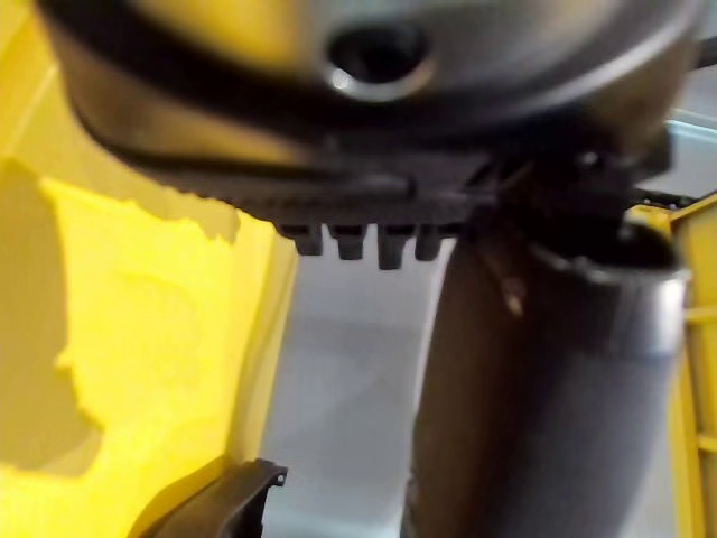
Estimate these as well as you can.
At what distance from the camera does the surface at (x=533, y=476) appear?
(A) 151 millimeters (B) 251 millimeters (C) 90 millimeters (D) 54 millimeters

(D)

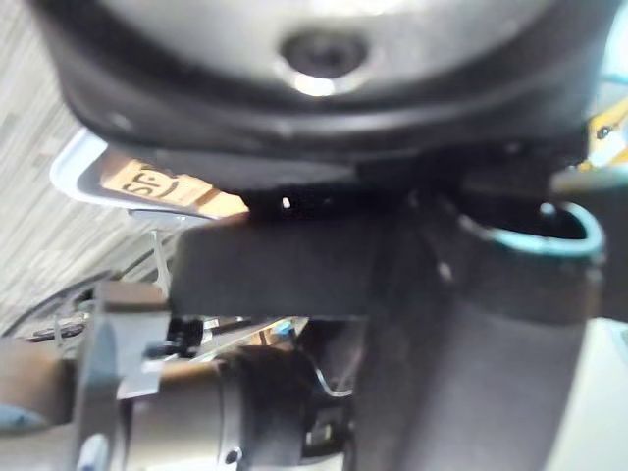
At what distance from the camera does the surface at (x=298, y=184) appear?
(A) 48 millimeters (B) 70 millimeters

(B)

